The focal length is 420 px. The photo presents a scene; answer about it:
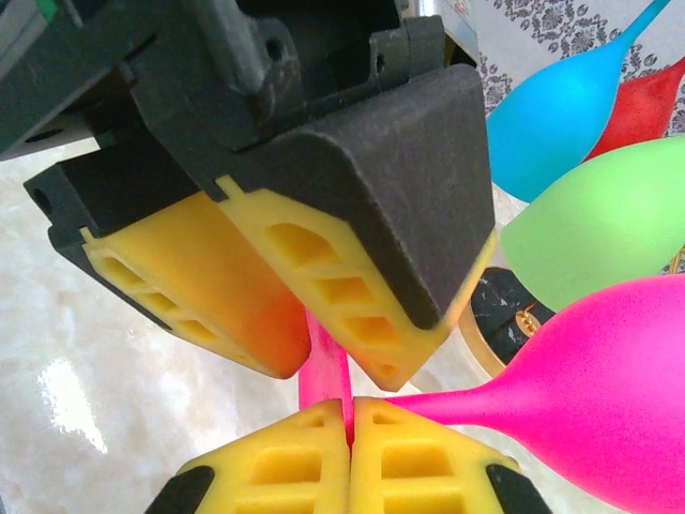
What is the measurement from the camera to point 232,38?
0.043 meters

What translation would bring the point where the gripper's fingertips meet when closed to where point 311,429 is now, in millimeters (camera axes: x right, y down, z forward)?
(-6, -5, -18)

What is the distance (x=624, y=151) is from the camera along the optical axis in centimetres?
23.1

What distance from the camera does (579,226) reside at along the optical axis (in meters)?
0.232

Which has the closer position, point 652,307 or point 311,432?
point 311,432

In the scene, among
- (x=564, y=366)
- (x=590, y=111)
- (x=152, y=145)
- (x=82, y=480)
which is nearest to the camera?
(x=152, y=145)

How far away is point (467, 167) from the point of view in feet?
0.248

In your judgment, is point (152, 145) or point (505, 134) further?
point (505, 134)

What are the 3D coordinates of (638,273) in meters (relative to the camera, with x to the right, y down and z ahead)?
(0.163, 0.007, 0.230)

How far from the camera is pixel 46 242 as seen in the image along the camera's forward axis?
30.3 cm

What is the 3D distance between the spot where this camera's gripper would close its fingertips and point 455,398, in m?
0.040

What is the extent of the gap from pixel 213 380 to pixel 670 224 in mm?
290

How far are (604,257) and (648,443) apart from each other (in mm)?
147

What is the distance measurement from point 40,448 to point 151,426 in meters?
0.056

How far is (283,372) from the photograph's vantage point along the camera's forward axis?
0.376 feet

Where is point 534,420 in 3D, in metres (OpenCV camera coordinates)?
(0.053, 0.044, 0.116)

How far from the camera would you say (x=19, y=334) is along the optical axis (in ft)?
0.852

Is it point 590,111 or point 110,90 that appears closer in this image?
point 110,90

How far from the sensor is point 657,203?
21.4 centimetres

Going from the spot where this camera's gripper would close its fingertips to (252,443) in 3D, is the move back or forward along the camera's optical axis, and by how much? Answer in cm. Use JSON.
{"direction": "back", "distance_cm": 2.3}

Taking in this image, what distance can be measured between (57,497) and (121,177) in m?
0.219

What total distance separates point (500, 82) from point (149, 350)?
680mm

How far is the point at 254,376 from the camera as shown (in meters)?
0.307

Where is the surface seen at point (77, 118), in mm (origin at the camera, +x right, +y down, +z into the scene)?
(-45, -24, 71)

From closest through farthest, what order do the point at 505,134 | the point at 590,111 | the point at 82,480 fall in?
the point at 82,480 < the point at 590,111 < the point at 505,134

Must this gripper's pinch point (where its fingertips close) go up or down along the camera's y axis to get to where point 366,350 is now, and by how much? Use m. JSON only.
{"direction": "up", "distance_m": 0.018}

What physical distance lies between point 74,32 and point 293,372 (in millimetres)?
92
